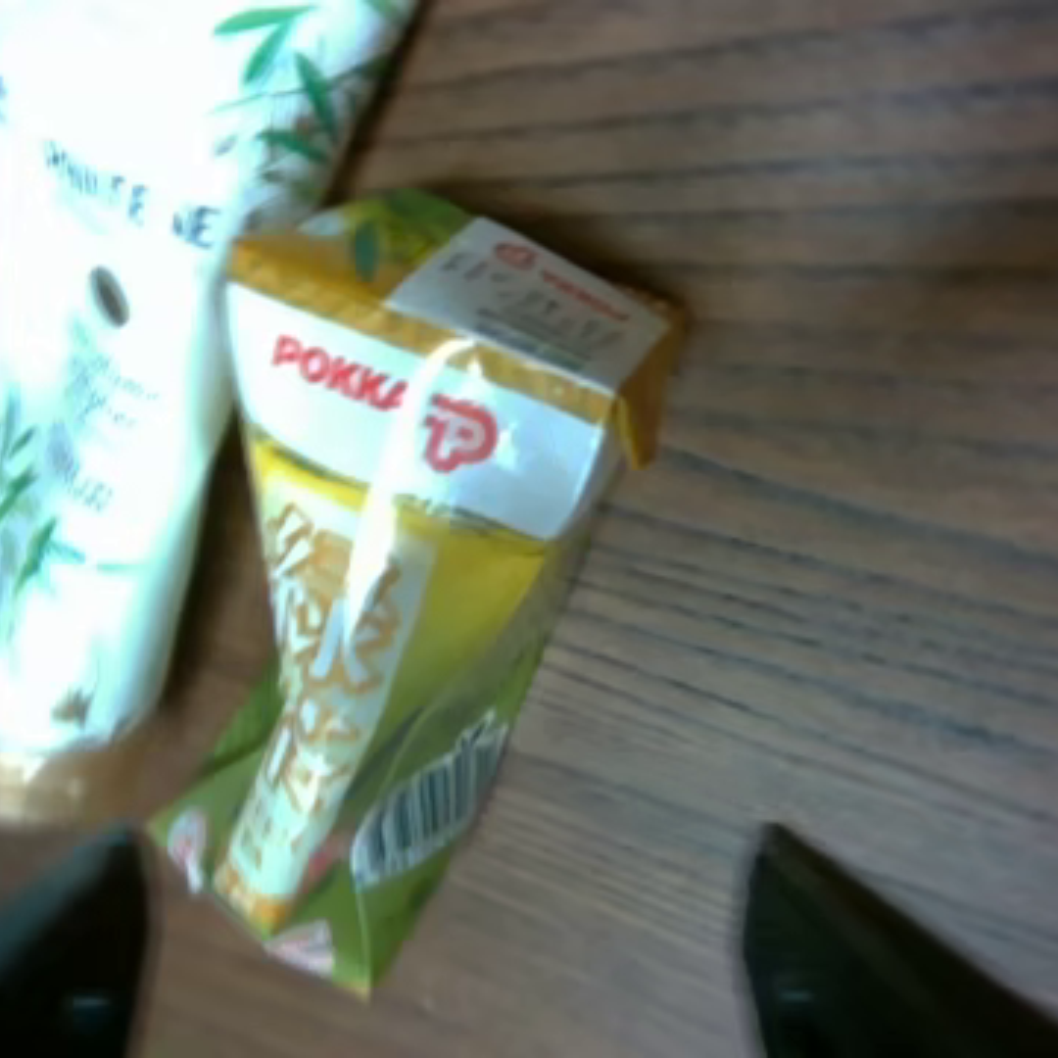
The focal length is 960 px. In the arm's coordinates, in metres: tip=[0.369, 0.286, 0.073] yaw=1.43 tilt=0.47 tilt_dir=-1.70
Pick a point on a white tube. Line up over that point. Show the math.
White tube: pixel (166, 113)
Spot straight below the gripper: (661, 553)
Error right in the image: about -0.070 m
Error up in the image: about 0.068 m
Image right, in the arm's axes = (cos(yaw), sin(yaw)) = (cos(1.43), sin(1.43)) = (0.140, 0.990)
Image up, in the arm's axes = (-sin(yaw), cos(yaw)) = (-0.990, 0.140)
Move = error right * image right + error up * image up = -0.070 * (0.140, 0.990) + 0.068 * (-0.990, 0.140) = (-0.077, -0.060) m
New position = tip + move = (0.369, 0.286) + (-0.077, -0.060) = (0.292, 0.226) m
Distance to move = sqrt((-0.077)^2 + (-0.060)^2) = 0.098 m
Lined up before moving (within 0.02 m)? 0.098 >= 0.02, so no
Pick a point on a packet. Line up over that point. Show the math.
Packet: pixel (445, 365)
Spot straight below the gripper: (661, 553)
Error right in the image: about -0.016 m
Error up in the image: about 0.042 m
Image right, in the arm's axes = (cos(yaw), sin(yaw)) = (cos(1.43), sin(1.43)) = (0.140, 0.990)
Image up, in the arm's axes = (-sin(yaw), cos(yaw)) = (-0.990, 0.140)
Move = error right * image right + error up * image up = -0.016 * (0.140, 0.990) + 0.042 * (-0.990, 0.140) = (-0.044, -0.010) m
New position = tip + move = (0.369, 0.286) + (-0.044, -0.010) = (0.325, 0.276) m
Distance to move = sqrt((-0.044)^2 + (-0.010)^2) = 0.045 m
Lined up before moving (within 0.02 m)? 0.045 >= 0.02, so no
